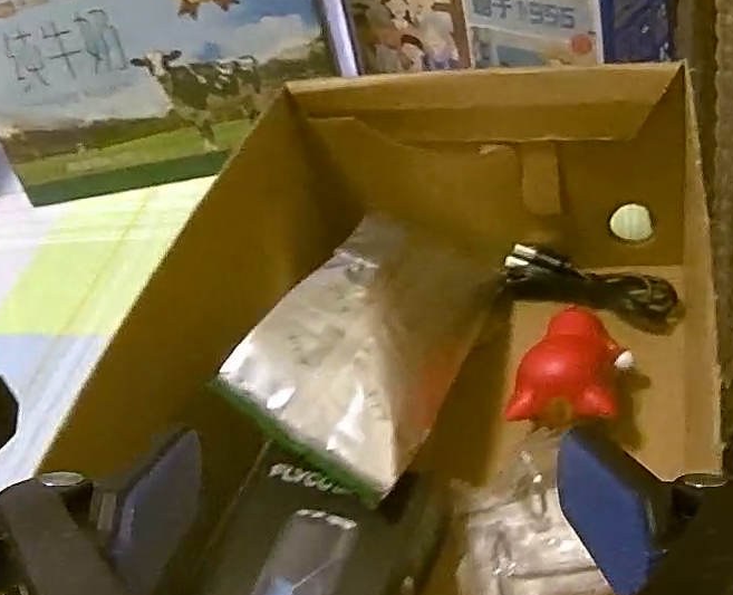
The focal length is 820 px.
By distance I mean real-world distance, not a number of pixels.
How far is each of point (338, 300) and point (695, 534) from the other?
28.1 centimetres

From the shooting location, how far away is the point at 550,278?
1.461 feet

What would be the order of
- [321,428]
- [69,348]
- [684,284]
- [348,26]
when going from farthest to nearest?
[348,26] > [69,348] > [684,284] > [321,428]

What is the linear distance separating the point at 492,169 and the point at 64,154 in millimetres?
353

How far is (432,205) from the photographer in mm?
461

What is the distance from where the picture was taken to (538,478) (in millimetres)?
345

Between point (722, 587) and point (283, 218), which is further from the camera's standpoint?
point (283, 218)

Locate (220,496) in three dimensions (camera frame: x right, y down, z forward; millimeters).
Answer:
(-67, 92, 374)

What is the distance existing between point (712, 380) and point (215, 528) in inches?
9.09

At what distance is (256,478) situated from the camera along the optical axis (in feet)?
1.149

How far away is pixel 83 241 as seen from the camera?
599 mm

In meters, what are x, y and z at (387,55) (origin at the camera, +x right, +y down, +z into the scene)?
(0.015, -0.176, 0.594)

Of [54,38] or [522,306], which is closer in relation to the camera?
[522,306]

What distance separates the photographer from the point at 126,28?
54.1 cm

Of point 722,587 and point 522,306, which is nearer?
point 722,587

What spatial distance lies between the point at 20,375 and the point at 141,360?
0.739 feet

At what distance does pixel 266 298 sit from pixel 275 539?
0.135 metres

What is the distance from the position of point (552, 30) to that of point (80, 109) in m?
0.343

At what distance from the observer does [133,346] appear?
31.7 cm

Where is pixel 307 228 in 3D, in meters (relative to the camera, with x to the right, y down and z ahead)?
(-0.033, -0.038, 0.464)

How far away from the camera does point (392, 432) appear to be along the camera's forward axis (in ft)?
1.097

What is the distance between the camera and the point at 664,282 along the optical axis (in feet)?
1.375

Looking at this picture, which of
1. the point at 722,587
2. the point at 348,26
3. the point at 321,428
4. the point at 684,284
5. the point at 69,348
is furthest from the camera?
the point at 348,26
